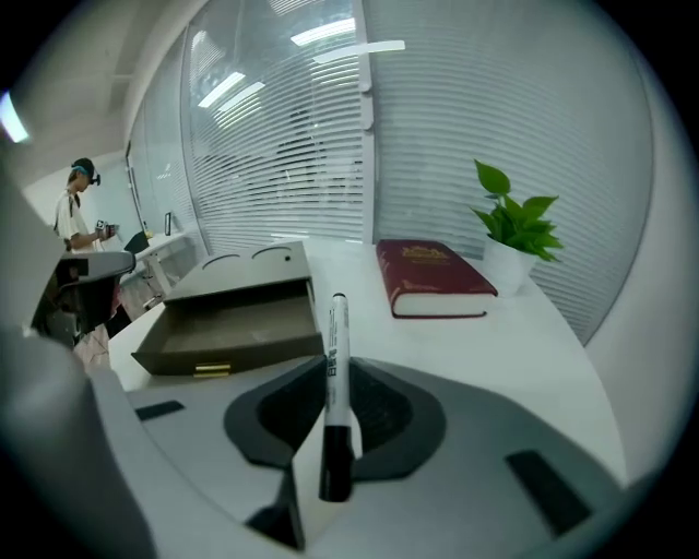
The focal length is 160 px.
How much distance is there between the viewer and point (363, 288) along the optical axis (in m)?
0.293

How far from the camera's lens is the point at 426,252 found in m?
0.311

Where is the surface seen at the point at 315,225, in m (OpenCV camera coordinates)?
(-0.104, -0.182, 0.557)

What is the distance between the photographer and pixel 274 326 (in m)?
0.206

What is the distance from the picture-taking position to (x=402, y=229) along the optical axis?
0.464 m

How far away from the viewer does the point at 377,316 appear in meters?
0.231

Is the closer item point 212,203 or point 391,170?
point 391,170

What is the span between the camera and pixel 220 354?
0.431ft

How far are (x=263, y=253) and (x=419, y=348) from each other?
0.325 meters

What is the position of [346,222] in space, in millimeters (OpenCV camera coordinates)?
(6, -177, 511)

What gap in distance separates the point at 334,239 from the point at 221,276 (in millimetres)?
375

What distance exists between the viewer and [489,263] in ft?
0.822

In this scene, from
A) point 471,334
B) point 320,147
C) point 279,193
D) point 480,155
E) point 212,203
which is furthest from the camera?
point 212,203

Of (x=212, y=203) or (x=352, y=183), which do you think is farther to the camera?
(x=212, y=203)

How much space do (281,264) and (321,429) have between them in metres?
0.237

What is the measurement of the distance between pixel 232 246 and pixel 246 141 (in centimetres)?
53.6

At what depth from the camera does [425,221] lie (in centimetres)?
42.7

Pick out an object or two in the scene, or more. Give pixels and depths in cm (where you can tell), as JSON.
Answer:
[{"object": "red book", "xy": [431, 273], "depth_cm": 23.8}, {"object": "desk", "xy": [513, 351]}, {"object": "box", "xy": [236, 277], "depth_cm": 23.6}, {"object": "potted plant", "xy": [516, 224]}, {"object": "marker", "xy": [336, 322], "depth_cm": 12.3}]
